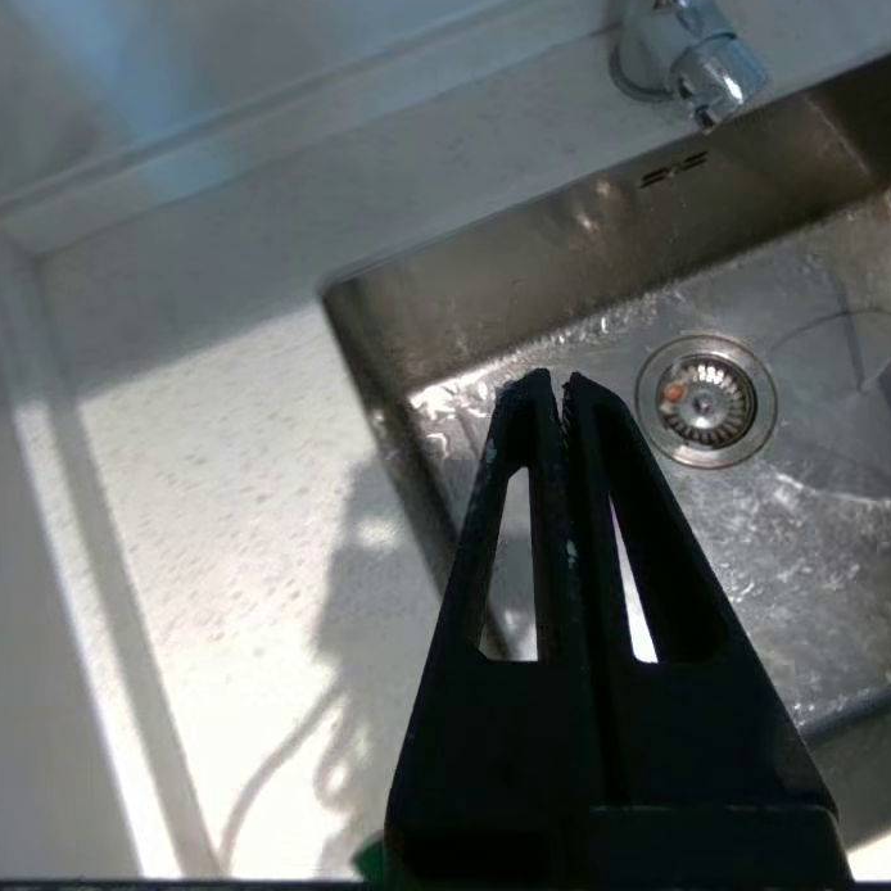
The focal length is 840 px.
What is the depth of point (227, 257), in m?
0.51
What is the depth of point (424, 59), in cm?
51.1
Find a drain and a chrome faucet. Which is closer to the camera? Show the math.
Drain: pixel (706, 398), depth ≈ 67.7 cm
Chrome faucet: pixel (683, 58), depth ≈ 50.4 cm
Compare the depths: 50.4 < 67.7
Closer: chrome faucet
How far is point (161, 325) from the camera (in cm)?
50.1
